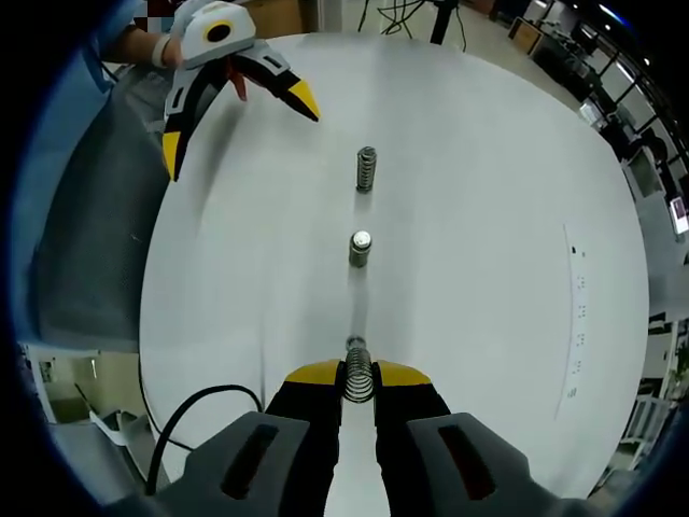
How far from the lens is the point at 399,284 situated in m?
0.204

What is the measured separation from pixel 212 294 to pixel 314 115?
8.09 inches

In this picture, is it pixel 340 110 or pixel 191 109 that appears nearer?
pixel 191 109

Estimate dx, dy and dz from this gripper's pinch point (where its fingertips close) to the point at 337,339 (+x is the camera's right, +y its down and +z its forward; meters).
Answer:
(-0.018, 0.005, 0.067)

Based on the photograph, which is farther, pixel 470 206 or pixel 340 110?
pixel 340 110

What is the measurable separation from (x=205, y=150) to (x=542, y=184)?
482 millimetres

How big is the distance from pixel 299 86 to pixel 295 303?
0.702ft

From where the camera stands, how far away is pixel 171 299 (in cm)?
19.2

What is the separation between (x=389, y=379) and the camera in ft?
0.291

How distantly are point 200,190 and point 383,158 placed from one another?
0.716 feet

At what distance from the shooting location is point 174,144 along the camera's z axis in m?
0.139

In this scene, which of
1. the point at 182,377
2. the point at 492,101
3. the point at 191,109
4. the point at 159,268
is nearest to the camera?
the point at 191,109

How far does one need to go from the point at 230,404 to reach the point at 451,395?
220 millimetres

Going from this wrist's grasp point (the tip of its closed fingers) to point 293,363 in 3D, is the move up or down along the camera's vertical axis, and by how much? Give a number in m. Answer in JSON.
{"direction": "down", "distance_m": 0.028}

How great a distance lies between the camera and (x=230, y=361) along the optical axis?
0.183 metres

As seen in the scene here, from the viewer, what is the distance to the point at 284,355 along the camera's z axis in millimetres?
187

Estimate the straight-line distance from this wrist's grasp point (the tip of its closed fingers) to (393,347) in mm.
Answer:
75

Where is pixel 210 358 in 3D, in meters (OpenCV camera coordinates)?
(-0.144, 0.095, 0.182)

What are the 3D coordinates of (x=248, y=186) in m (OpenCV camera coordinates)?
(-0.115, -0.084, 0.220)

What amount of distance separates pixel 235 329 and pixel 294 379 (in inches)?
5.42

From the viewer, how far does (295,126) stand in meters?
0.239

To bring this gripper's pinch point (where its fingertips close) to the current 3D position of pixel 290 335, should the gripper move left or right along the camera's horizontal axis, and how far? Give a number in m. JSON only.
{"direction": "left", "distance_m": 0.061}

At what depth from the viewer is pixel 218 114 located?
9.71 inches

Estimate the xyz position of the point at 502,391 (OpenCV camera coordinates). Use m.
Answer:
(0.163, 0.140, 0.183)

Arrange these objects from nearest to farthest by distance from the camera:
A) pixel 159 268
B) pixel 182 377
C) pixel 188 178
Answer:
pixel 182 377
pixel 159 268
pixel 188 178

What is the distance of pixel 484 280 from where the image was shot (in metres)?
0.207
